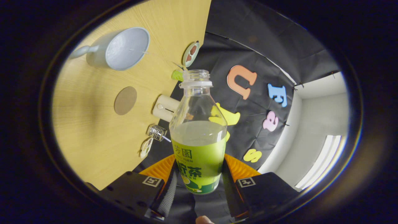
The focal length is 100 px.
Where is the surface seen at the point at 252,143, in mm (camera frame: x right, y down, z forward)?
(542, 357, 921)

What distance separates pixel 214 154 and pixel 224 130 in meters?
0.03

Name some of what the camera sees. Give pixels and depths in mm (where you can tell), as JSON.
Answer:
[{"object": "round brown coaster", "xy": [125, 100], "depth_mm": 300}, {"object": "bottle", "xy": [199, 136], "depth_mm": 91}, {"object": "light blue cup", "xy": [124, 47]}, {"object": "pale wooden table", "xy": [93, 130]}]

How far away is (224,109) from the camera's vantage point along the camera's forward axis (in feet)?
2.81

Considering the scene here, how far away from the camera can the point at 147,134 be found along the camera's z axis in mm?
679

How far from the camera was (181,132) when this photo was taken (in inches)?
3.74

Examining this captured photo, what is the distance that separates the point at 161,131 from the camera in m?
0.73

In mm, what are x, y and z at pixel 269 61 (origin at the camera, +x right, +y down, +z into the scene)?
(770, -681, 780)

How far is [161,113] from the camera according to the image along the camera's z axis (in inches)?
23.70

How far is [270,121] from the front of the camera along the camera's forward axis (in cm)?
91.5

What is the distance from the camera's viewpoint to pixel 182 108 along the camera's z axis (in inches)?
4.04

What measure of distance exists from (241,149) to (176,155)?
1.00 metres

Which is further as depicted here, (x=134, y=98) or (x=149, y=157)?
(x=149, y=157)

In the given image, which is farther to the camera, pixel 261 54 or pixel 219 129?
pixel 261 54

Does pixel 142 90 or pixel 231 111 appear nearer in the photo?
pixel 142 90

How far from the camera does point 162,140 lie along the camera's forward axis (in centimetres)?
82.5

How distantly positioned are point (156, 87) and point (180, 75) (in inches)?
6.71

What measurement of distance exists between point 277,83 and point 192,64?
984 millimetres
